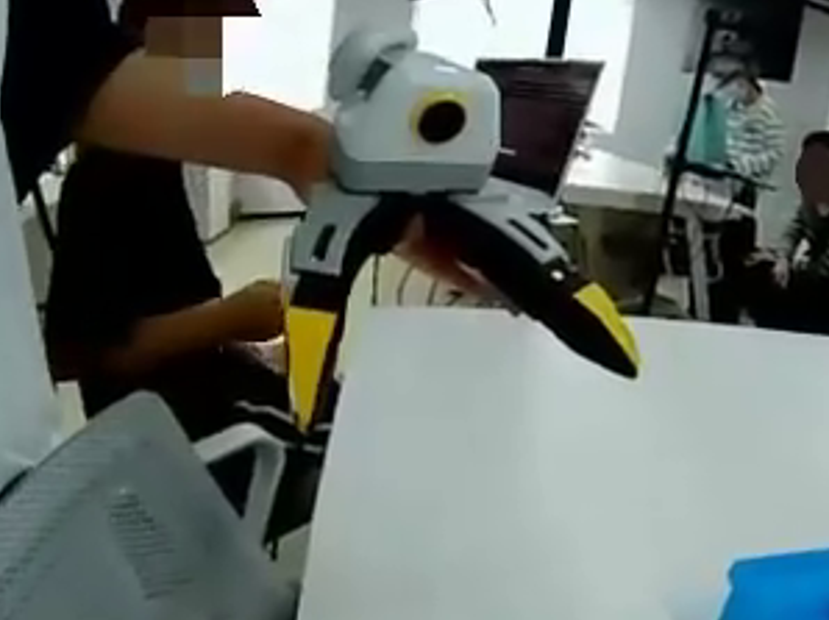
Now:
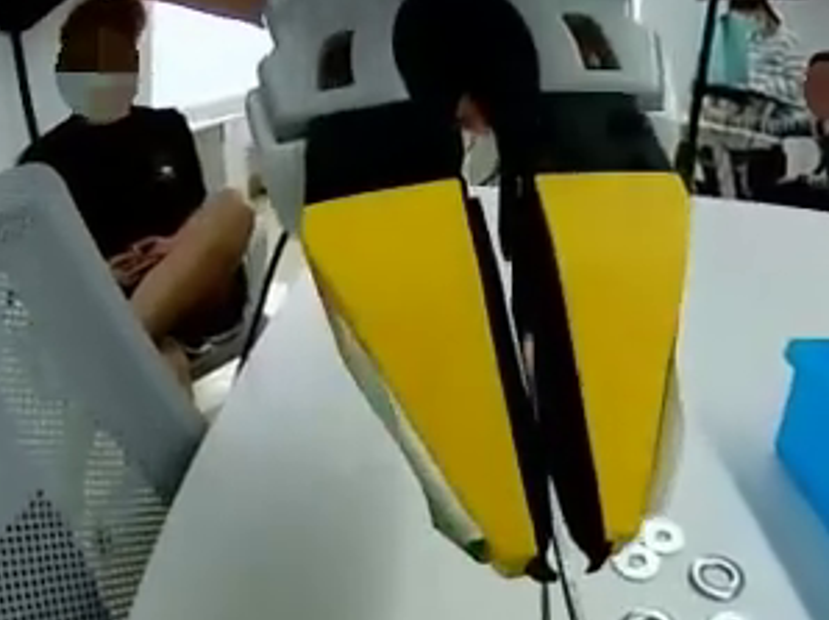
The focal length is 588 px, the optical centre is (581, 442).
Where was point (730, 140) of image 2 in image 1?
[704, 211]
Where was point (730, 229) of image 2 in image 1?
[692, 356]
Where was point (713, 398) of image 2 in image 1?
[676, 579]
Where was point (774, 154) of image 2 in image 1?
[746, 225]
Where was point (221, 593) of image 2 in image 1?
out of view
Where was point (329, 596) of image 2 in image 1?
out of view
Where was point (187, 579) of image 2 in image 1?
out of view
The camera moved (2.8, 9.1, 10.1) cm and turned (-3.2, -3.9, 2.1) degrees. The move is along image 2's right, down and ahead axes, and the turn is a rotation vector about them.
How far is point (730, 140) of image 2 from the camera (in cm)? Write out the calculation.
Match in image 1: (704, 211)
Lens distortion: too large to triangulate
Estimated depth ~ 198.1 cm
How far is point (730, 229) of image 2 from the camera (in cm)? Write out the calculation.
Match in image 1: (692, 356)
Lens distortion: too large to triangulate
Estimated depth ~ 58.7 cm
